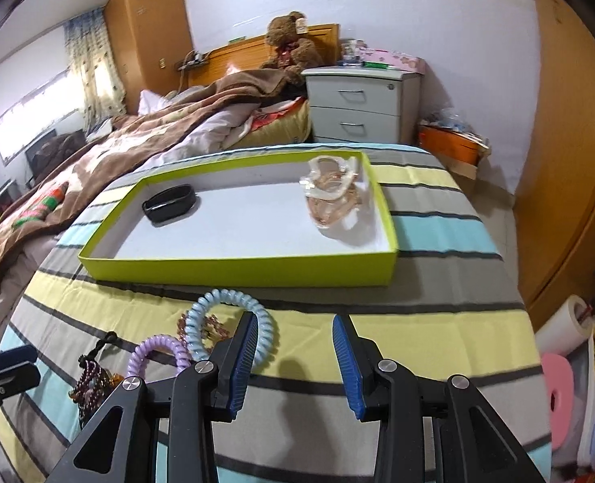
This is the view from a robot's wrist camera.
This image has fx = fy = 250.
Prompt: Estimate the distance from the camera to the spot at <404, 341>. Answer in m. Just the number.
Response: 0.129

Prompt: From where this photo was taken, how far away is the spot at <226, 284>? Answer in m. Just the number.
Response: 0.169

Prompt: What's the depth of the spot at <216, 260> in this frame? Answer in m. Just the number.
Response: 0.149

